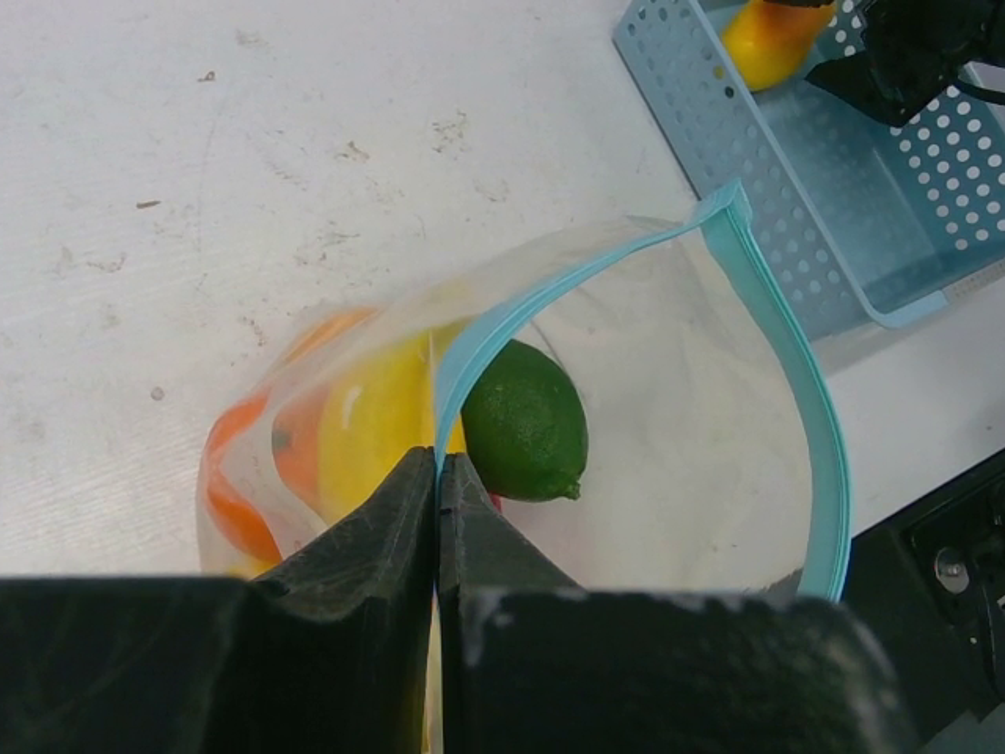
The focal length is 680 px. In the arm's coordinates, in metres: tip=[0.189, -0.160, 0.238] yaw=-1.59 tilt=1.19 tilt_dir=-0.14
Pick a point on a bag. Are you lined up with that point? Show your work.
Bag: pixel (641, 297)
Where the gripper would land, going straight down: (330, 534)
Error right in the image: about 0.195 m
Error up in the image: about 0.162 m
Image right, in the arm's axes = (cos(yaw), sin(yaw)) = (cos(-1.59), sin(-1.59)) = (-0.019, -1.000)
Image up, in the arm's axes = (-sin(yaw), cos(yaw)) = (1.000, -0.019)
Move = error right * image right + error up * image up = 0.195 * (-0.019, -1.000) + 0.162 * (1.000, -0.019) = (0.158, -0.198) m
Target = tip + move = (0.189, -0.160) + (0.158, -0.198) = (0.347, -0.358) m
Length of the move = sqrt(0.158^2 + (-0.198)^2) = 0.253 m
Lined up (within 0.02 m)? 0.253 >= 0.02, so no
